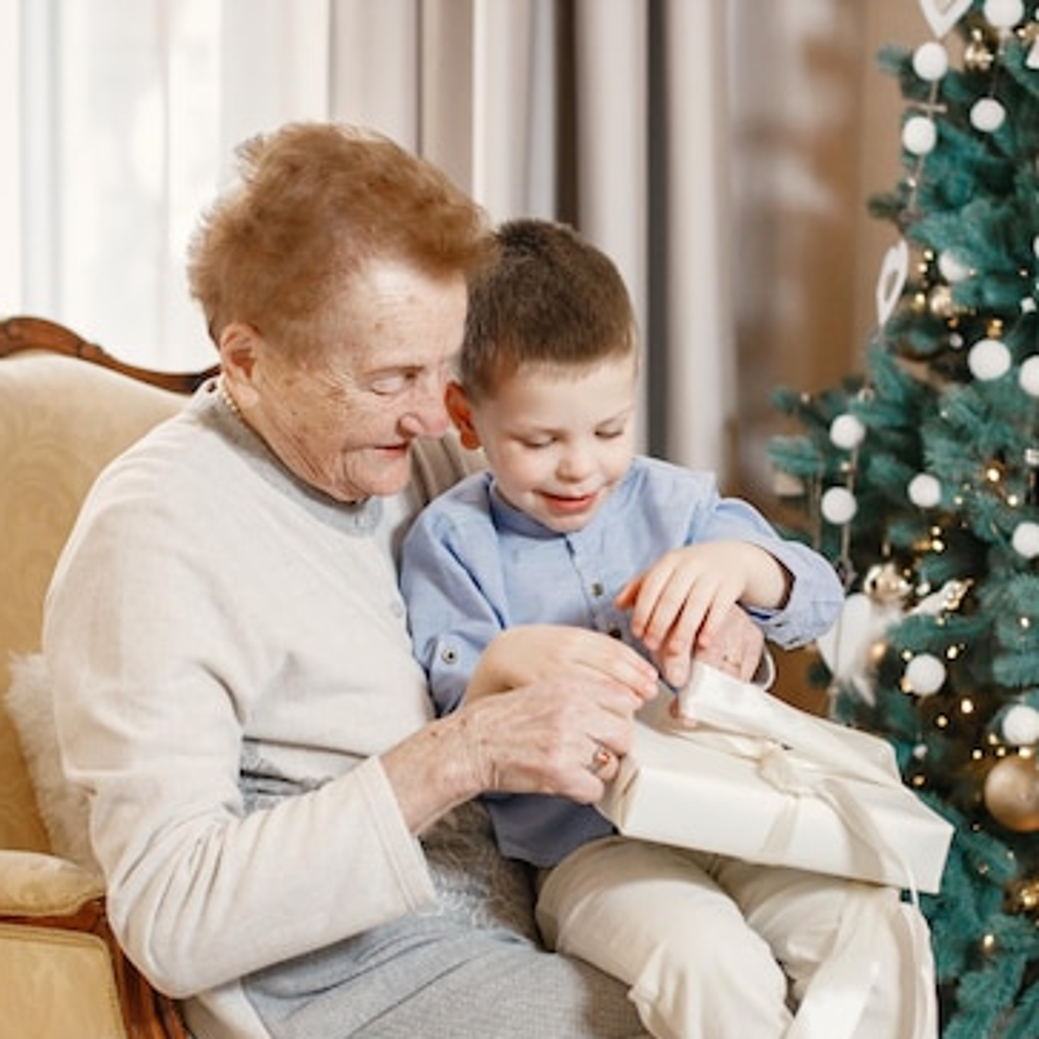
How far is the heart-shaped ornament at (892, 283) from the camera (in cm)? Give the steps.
Edge pixels: (901, 239), (881, 326)
Physical size ≈ 12.4 cm
Apparent size = √((901 - 881)² + (326 - 239)²) = 89 px
Focal length ≈ 1990 px
Distance from the camera = focal length × physical size / apparent size = 1990 × 12.4 / 89 = 277.3 cm
